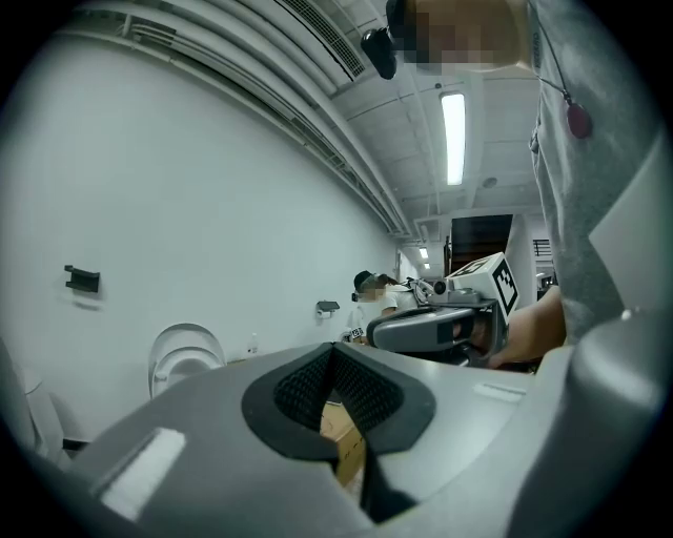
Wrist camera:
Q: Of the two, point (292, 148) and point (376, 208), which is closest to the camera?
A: Point (292, 148), I think.
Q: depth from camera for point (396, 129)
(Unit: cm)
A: Depth: 135 cm.
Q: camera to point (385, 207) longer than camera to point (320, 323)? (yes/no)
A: yes
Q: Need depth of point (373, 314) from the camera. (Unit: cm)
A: About 262 cm.
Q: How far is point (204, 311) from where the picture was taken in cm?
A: Estimated at 74 cm.
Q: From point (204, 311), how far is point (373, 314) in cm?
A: I get 245 cm.
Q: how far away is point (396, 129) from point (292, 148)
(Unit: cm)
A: Roughly 116 cm in a straight line.
